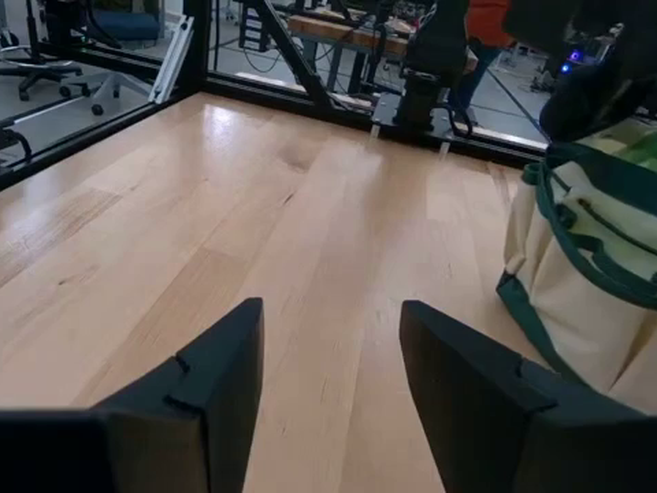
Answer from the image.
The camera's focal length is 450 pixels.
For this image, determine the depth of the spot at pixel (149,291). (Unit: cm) Around 30cm.
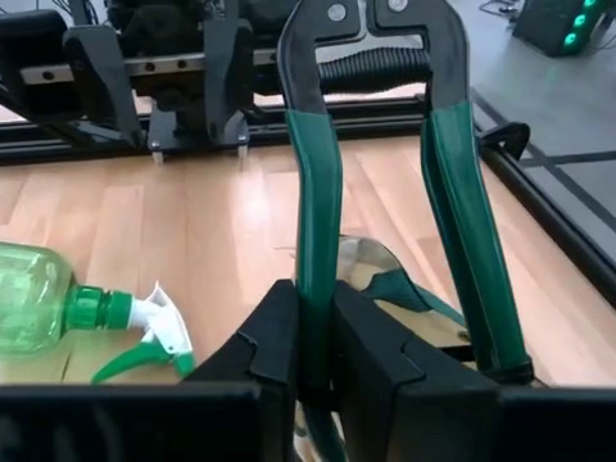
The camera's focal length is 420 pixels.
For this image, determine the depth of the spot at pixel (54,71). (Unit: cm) Around 24cm.
